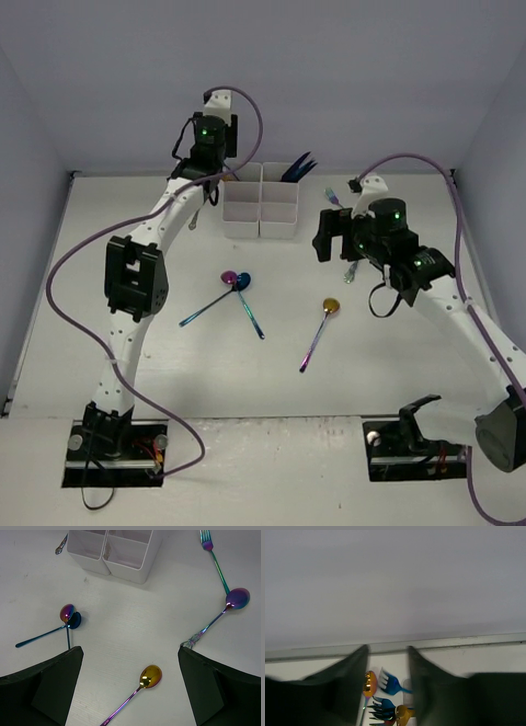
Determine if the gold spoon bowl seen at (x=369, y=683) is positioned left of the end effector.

Yes

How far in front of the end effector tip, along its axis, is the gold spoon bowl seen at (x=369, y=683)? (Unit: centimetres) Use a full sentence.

The approach-axis offset between the TCP and the gold spoon bowl seen at (x=369, y=683) is 3.7 centimeters.

